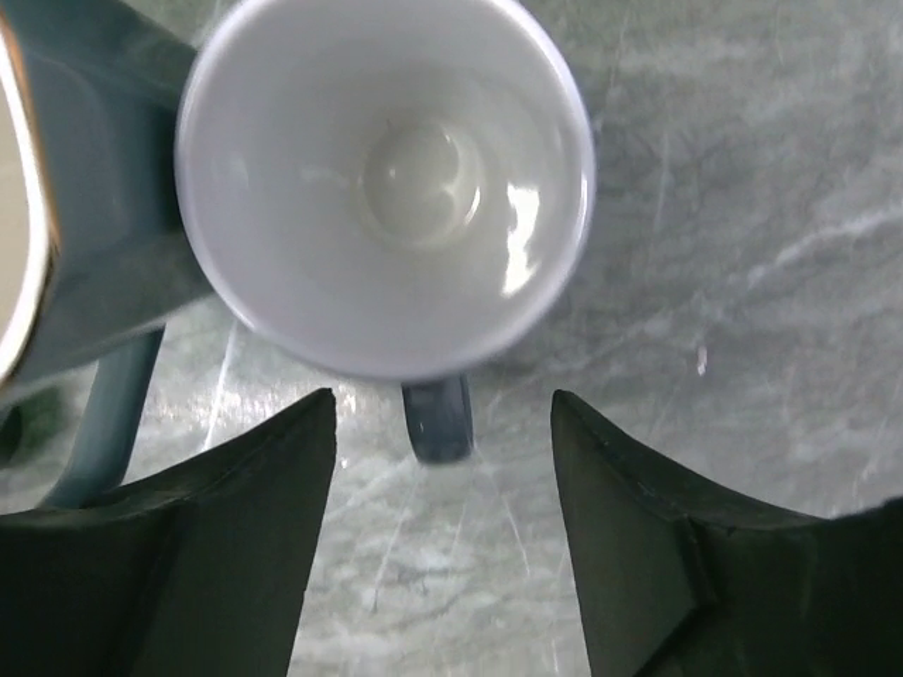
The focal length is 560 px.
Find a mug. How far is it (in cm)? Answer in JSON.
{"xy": [387, 162], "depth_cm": 17.3}
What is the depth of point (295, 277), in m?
0.106
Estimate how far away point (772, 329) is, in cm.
18.5
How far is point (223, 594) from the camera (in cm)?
8.3
